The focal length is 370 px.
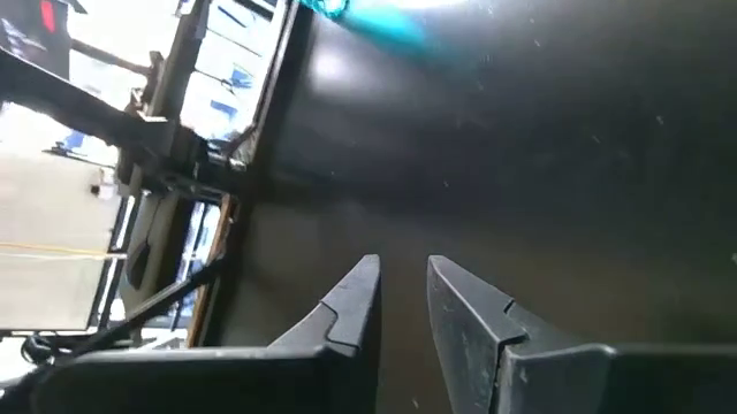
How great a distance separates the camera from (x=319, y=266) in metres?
0.398

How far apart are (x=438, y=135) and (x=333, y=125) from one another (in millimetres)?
187

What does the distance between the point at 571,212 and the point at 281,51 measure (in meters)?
0.570

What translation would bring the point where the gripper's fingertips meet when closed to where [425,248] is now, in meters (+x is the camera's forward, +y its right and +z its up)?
(0.173, 0.027, -0.013)

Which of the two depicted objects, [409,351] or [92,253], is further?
[92,253]

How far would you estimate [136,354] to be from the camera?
1.40 inches

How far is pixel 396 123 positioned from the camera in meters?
0.347

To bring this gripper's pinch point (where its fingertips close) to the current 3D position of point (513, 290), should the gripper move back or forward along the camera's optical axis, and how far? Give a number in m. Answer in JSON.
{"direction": "forward", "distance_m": 0.110}

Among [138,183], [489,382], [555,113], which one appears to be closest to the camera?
[489,382]

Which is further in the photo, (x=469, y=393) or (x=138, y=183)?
(x=138, y=183)

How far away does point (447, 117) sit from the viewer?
0.296m

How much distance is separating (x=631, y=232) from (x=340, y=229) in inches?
10.20

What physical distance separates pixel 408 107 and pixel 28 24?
3.339ft

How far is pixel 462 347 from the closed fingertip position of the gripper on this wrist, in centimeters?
3.4

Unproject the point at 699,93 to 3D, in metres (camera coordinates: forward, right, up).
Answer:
(0.169, 0.147, 0.052)

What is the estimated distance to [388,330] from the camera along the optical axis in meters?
0.293

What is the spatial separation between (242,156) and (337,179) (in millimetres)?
289

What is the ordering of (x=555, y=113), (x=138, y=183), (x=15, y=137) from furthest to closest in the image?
(x=15, y=137) → (x=138, y=183) → (x=555, y=113)

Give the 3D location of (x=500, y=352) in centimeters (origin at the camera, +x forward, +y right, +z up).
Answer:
(6.0, 2.0, -2.4)

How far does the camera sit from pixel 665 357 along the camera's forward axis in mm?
36

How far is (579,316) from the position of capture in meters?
0.187

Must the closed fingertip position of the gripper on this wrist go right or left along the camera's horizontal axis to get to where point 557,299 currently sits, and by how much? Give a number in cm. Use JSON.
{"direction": "right", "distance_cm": 8.6}

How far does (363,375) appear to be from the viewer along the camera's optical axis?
2.57 inches

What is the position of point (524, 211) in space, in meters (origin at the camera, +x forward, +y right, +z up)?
(0.225, 0.089, -0.002)

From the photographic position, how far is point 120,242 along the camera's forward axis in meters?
2.807

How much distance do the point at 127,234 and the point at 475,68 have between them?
3.236m

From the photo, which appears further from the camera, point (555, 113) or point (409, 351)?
point (409, 351)
